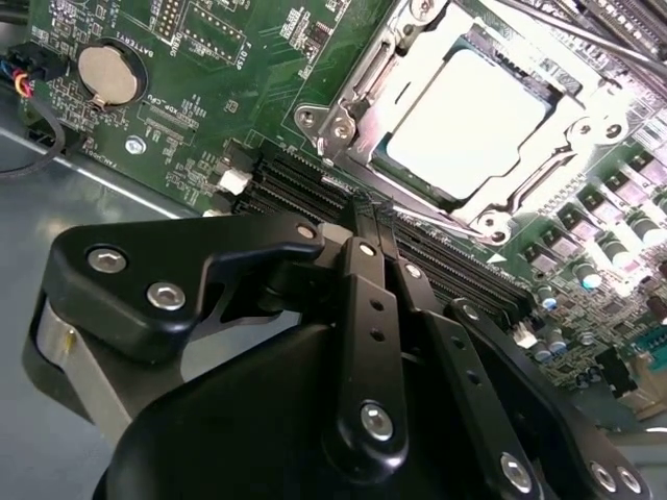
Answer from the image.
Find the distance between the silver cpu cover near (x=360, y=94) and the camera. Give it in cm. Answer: Around 13.8 centimeters
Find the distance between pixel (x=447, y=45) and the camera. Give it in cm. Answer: Around 12.6 centimeters
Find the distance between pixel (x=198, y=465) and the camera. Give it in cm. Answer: Around 5.3 centimeters
